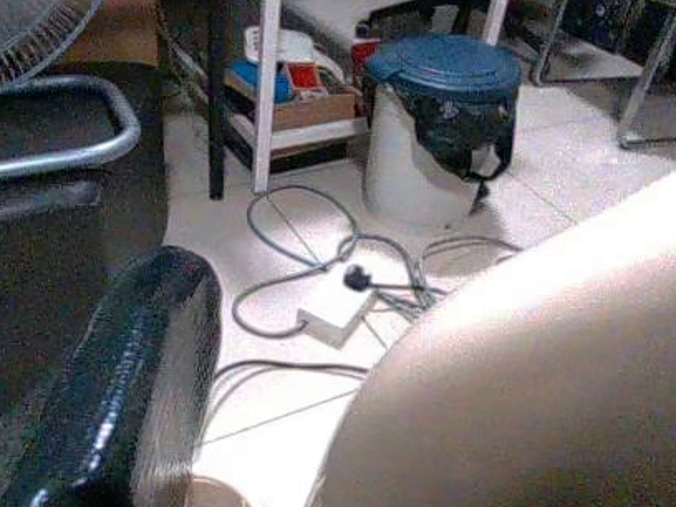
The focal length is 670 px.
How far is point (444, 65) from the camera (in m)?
1.09
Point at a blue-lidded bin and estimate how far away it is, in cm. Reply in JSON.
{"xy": [444, 108], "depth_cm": 105.7}
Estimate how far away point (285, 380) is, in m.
0.92
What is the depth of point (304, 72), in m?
1.33
